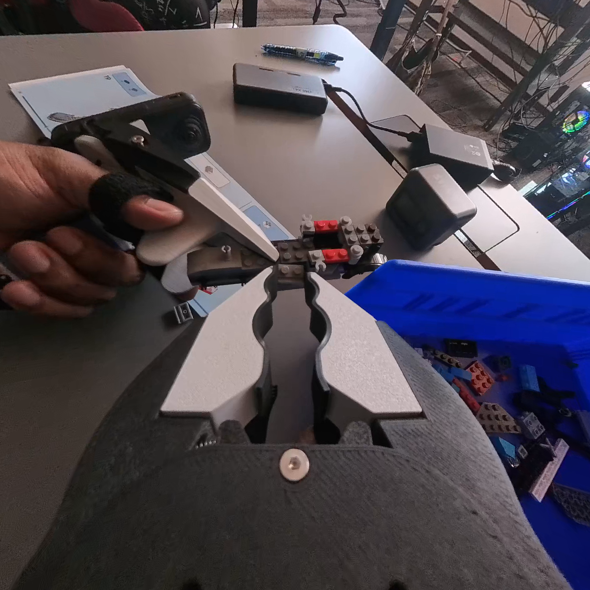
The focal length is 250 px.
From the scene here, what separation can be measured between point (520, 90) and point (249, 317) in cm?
295.2

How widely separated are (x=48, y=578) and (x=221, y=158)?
33.0 cm

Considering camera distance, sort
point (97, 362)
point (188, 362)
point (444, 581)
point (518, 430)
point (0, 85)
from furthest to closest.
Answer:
point (0, 85)
point (518, 430)
point (97, 362)
point (188, 362)
point (444, 581)

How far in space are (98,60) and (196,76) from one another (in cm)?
12.0

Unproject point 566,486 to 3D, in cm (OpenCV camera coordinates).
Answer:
(22.7, 16.0, 20.7)

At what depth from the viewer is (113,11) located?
738 mm

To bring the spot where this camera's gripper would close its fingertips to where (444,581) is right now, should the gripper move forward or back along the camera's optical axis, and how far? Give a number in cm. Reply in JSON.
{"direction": "back", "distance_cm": 11.5}

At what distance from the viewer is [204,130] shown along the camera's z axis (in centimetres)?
22.2

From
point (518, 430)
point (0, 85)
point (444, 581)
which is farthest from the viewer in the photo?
point (0, 85)

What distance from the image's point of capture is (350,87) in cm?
41.2

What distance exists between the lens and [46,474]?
0.156m

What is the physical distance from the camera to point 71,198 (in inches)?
5.26

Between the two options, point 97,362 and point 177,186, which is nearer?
point 177,186

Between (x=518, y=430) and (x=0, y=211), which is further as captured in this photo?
(x=518, y=430)

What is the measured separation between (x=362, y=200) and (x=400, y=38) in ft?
12.159

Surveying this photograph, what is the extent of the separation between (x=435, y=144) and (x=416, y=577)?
43.7 centimetres

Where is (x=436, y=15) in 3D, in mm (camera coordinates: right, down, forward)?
(1607, -3178, 2812)

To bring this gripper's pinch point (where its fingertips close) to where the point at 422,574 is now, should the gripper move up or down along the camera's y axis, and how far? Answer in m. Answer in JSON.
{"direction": "down", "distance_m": 0.058}

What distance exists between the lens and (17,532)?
144 mm

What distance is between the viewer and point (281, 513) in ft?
0.145

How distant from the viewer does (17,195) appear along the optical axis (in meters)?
0.123

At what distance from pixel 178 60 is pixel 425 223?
0.407 meters

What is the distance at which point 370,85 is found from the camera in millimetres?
426

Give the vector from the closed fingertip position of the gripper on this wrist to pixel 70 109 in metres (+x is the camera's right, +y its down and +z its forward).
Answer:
(-0.249, -0.192, 0.123)

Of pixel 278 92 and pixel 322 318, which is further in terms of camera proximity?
pixel 278 92

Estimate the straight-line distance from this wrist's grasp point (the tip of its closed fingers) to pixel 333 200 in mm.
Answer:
185

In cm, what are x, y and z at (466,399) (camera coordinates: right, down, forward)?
(15.5, 9.4, 22.3)
